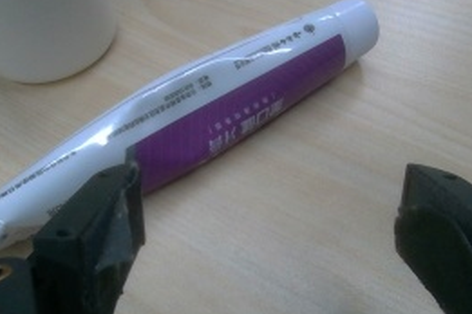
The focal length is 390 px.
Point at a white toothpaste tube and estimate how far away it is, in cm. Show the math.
Pixel: (212, 101)
Edges: (108, 111), (152, 188)
Span in the image = sqrt((152 - 108)**2 + (188 - 111)**2) = 89 px
Actual span ~ 3.3 cm
Distance = focal length * actual span / span in the image = 390 * 3.3 / 89 = 14.5 cm
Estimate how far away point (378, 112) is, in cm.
17.4
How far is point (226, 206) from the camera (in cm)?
15.2
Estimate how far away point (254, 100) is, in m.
0.157
